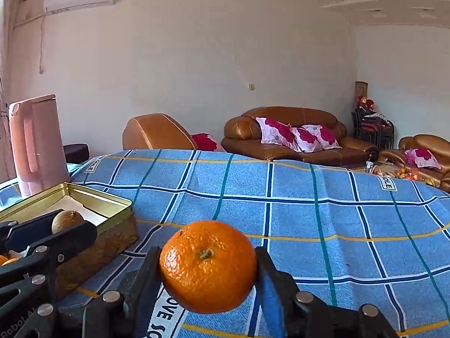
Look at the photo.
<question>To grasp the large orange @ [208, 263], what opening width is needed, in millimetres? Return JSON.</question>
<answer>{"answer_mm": 43}</answer>
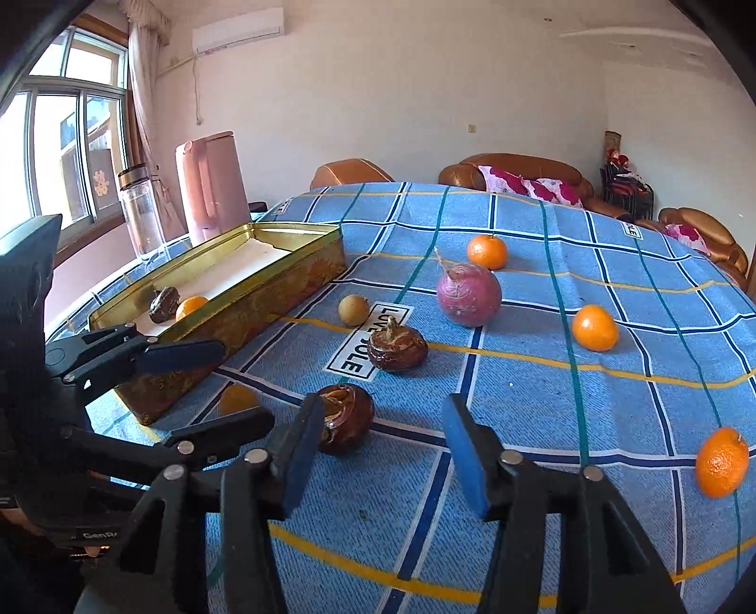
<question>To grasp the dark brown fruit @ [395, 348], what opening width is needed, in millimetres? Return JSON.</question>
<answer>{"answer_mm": 39}</answer>
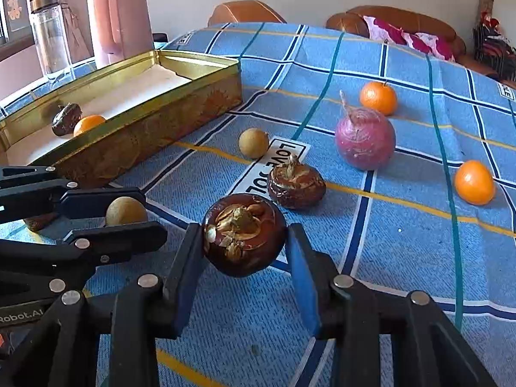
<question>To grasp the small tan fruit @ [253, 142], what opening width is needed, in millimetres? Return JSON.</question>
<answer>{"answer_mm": 25}</answer>
